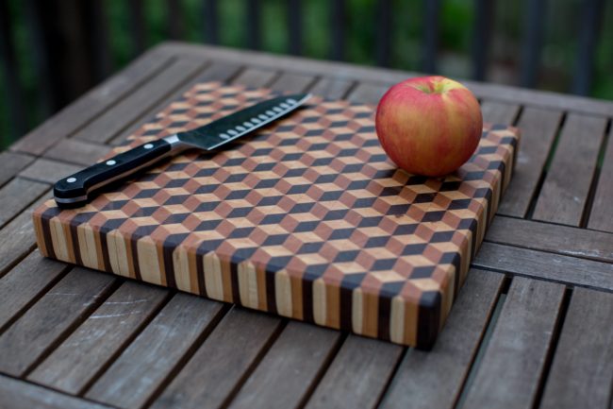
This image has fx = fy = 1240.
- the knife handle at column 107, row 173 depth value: 954 millimetres
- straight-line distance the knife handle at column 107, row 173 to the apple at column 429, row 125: 249 millimetres
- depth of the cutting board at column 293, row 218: 917 millimetres
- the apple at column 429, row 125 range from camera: 944 millimetres
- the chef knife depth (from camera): 1001 millimetres
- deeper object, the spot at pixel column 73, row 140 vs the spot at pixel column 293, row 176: the spot at pixel column 73, row 140
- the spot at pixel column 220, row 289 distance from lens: 895 millimetres
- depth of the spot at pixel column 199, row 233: 902 millimetres
